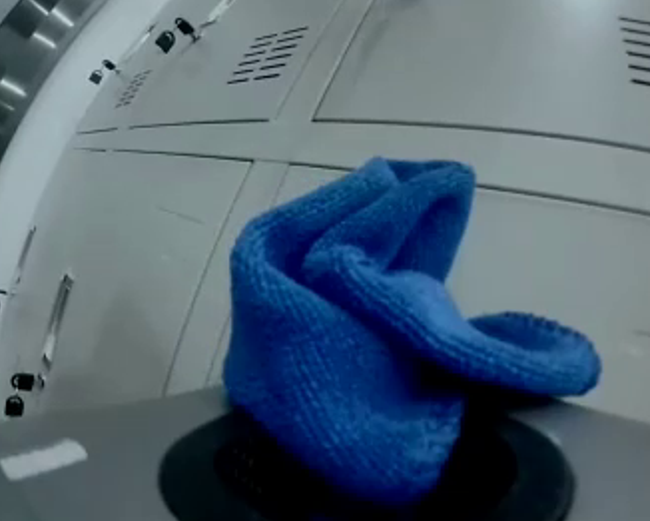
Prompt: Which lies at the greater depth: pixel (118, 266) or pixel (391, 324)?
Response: Pixel (118, 266).

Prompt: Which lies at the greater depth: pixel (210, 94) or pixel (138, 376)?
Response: Pixel (210, 94).

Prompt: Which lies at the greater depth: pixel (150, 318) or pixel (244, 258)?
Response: Pixel (150, 318).

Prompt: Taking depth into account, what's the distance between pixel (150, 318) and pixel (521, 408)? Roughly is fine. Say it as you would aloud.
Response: Twenty-one centimetres.

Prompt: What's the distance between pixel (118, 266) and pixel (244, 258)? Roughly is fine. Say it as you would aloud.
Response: Twenty-two centimetres.

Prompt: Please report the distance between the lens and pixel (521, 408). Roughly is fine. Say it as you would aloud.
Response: Six centimetres.

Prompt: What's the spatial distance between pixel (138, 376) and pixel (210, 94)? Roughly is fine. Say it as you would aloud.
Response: Twenty-three centimetres.

